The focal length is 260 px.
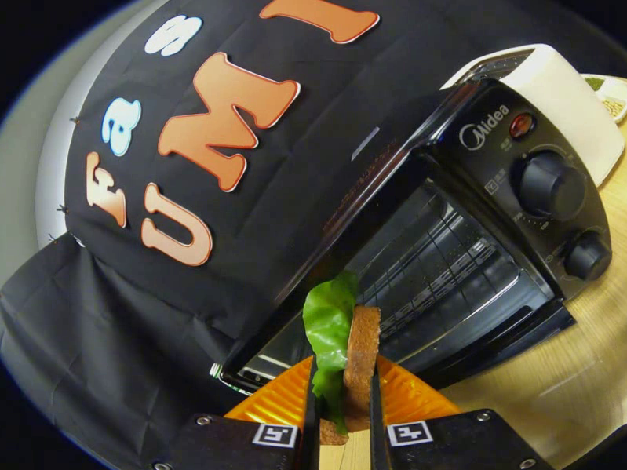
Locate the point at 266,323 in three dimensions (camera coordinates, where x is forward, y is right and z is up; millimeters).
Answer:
(168, -34, -70)

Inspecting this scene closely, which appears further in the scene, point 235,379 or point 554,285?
point 235,379

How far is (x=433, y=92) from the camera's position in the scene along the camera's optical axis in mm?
423

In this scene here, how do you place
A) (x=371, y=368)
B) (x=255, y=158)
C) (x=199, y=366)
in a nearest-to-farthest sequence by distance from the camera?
(x=371, y=368) → (x=255, y=158) → (x=199, y=366)

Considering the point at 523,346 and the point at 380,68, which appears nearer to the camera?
the point at 523,346

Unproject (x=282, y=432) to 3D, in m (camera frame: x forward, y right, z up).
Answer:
(0.058, -0.013, -0.072)

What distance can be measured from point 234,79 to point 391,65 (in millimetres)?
353

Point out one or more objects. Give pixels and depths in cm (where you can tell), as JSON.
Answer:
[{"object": "small white dish", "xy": [615, 99]}, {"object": "green lettuce leaf", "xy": [329, 322]}, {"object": "black toaster oven", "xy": [497, 196]}, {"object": "wire rack", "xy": [442, 275]}, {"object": "sandwich", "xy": [362, 353], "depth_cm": 10.4}, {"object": "white toaster", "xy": [556, 90]}]

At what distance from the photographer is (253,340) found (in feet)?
0.594

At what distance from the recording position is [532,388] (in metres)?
0.107

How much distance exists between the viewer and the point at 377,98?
459 mm

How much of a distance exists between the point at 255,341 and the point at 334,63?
1.915 feet

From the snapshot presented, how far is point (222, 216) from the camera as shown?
2.228ft

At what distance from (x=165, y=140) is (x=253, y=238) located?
41.5 centimetres

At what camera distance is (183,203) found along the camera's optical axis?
26.69 inches

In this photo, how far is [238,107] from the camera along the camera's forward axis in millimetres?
515

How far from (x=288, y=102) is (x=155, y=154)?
42.1cm

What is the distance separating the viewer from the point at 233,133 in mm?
552
